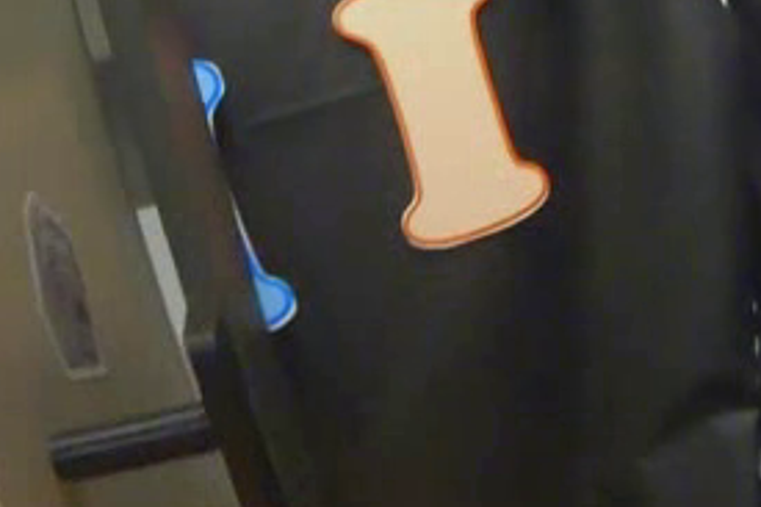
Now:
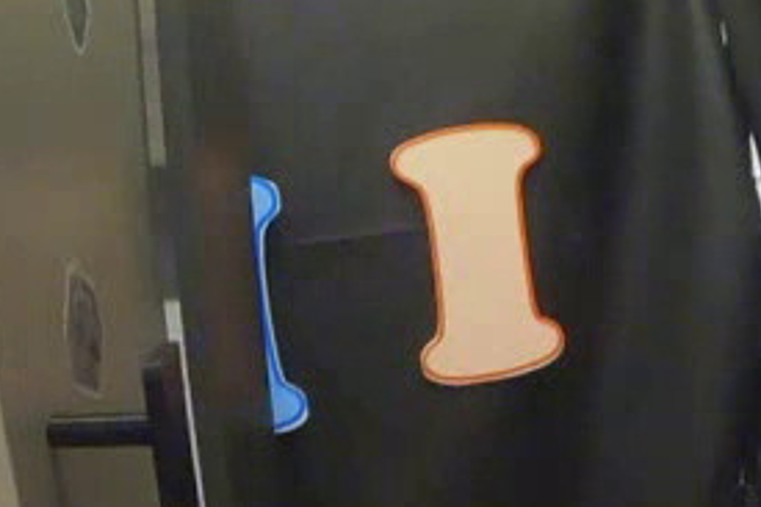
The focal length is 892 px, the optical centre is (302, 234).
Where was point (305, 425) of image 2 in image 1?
[296, 316]
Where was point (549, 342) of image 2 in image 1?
[533, 188]
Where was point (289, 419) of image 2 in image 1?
[278, 314]
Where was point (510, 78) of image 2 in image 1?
out of view
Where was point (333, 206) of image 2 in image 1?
[280, 78]
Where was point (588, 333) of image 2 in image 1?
[571, 174]
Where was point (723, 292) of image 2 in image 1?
[704, 118]
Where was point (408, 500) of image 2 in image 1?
[418, 378]
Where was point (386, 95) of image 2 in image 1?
out of view
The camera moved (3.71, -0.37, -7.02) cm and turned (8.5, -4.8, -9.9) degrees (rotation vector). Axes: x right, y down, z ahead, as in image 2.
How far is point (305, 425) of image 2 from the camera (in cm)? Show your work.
In image 1: (296, 316)
Lens distortion: too large to triangulate
Depth ≈ 92.0 cm
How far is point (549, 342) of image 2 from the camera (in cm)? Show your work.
In image 1: (533, 188)
Lens distortion: too large to triangulate
Depth ≈ 93.2 cm
